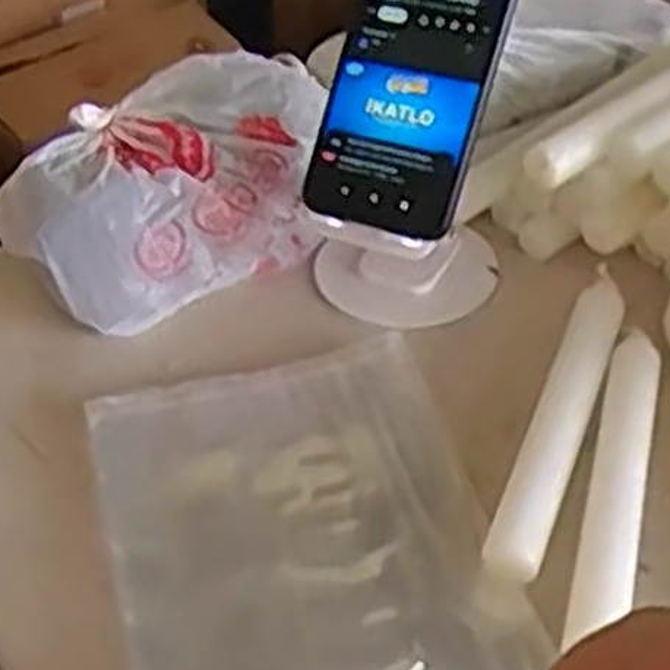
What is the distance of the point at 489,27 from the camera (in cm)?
53.9

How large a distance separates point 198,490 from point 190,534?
0.074 feet

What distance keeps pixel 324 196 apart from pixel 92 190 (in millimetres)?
115

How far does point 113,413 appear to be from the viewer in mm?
529

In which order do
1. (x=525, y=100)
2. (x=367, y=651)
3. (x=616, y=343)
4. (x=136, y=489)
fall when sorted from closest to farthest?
(x=367, y=651) → (x=136, y=489) → (x=616, y=343) → (x=525, y=100)

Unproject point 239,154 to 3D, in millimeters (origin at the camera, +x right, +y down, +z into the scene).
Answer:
(-51, -95, 605)

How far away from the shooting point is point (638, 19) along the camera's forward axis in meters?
0.752

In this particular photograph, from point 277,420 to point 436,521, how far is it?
86mm

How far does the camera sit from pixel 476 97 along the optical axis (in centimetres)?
53.9

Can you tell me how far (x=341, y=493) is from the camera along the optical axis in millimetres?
494

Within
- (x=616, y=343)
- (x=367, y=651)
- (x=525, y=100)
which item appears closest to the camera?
(x=367, y=651)

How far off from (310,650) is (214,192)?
250 millimetres

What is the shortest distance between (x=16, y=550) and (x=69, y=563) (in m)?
0.032

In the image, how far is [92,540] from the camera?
0.484 meters

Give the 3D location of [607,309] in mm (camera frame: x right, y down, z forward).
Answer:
(133, -13, 579)

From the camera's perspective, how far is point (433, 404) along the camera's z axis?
0.534m

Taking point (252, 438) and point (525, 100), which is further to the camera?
point (525, 100)

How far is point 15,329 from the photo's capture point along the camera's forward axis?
1.931 ft

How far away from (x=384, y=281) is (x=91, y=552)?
0.226 meters

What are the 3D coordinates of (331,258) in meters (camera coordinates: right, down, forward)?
(-0.002, -0.043, 0.642)

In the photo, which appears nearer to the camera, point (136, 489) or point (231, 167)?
point (136, 489)

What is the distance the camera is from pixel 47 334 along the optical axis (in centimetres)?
58.6

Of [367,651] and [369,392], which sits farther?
[369,392]
